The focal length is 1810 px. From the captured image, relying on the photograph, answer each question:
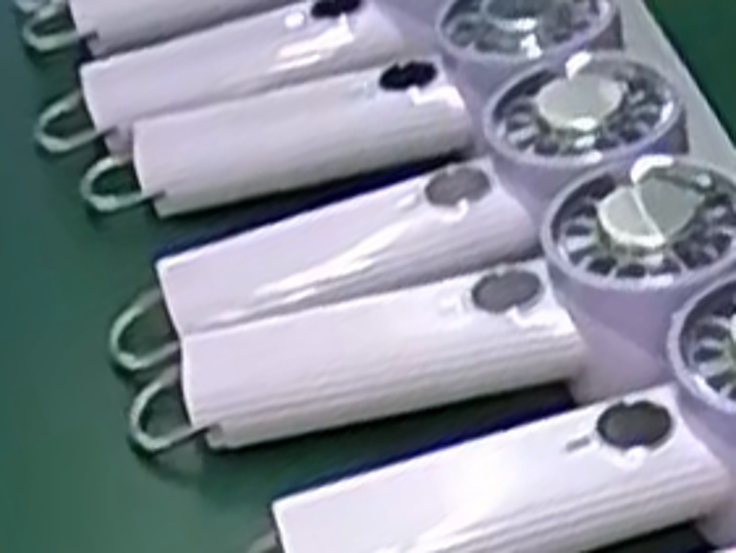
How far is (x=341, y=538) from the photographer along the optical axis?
1.630 ft

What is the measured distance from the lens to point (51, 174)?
0.703 m

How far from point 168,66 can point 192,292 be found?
0.438 ft

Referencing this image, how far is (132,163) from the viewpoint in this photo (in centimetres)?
66.7

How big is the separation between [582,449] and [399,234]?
5.11 inches

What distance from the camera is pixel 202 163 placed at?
673mm

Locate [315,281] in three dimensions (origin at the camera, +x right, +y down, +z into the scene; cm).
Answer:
(-1.7, 0.2, 58.4)

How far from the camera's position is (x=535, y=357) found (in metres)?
0.546

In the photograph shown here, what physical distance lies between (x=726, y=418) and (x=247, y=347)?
0.158 m

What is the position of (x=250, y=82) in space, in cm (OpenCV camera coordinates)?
(-4.5, -7.3, 69.3)

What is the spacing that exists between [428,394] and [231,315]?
74 millimetres

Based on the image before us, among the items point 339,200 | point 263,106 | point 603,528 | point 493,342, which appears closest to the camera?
point 603,528

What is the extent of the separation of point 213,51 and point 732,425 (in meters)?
0.289

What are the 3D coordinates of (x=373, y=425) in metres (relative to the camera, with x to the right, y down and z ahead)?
(0.002, 0.045, 0.546)

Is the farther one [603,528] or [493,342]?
[493,342]

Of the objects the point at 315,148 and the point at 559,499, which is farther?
the point at 315,148

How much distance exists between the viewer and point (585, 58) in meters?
0.616

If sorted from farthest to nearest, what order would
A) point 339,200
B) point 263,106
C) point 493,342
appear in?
1. point 263,106
2. point 339,200
3. point 493,342

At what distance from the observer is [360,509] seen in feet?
1.644

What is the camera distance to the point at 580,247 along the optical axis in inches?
21.33

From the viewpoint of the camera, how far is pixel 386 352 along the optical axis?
55.3 cm

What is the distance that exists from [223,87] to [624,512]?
0.270 metres
